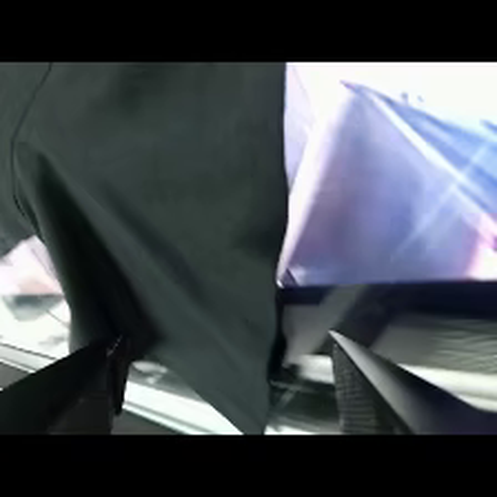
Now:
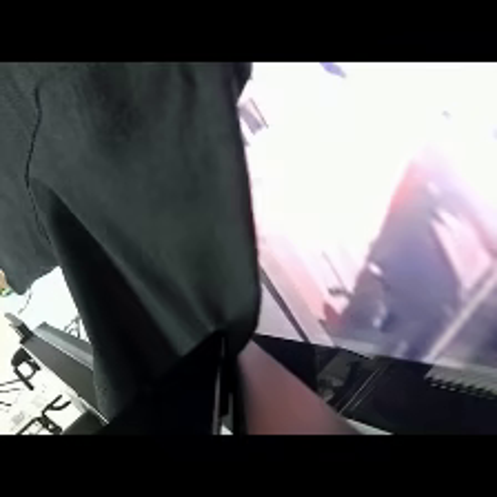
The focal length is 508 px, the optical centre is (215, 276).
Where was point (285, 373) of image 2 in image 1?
on the gripper
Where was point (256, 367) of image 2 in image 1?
on the gripper
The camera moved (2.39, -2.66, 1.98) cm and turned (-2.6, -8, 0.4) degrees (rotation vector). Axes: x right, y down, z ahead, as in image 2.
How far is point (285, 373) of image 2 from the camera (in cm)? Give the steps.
Match in image 1: it moves with the camera, so can't triangulate
Depth by eye ≈ 12.9 cm
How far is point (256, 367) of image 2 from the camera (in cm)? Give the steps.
Match in image 1: it moves with the camera, so can't triangulate
Depth by eye ≈ 13.3 cm
